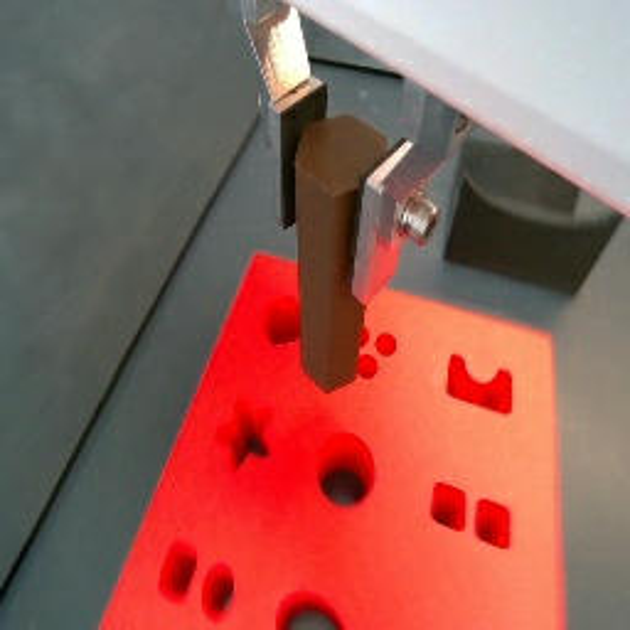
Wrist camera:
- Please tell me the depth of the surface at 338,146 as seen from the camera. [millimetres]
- about 128 mm
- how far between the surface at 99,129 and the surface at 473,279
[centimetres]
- about 35.7 cm
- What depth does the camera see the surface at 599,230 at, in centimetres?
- about 30.5 cm
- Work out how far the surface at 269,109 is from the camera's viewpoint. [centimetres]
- about 12.6 cm
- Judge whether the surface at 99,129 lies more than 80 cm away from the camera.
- no
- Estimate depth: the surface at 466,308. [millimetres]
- about 347 mm
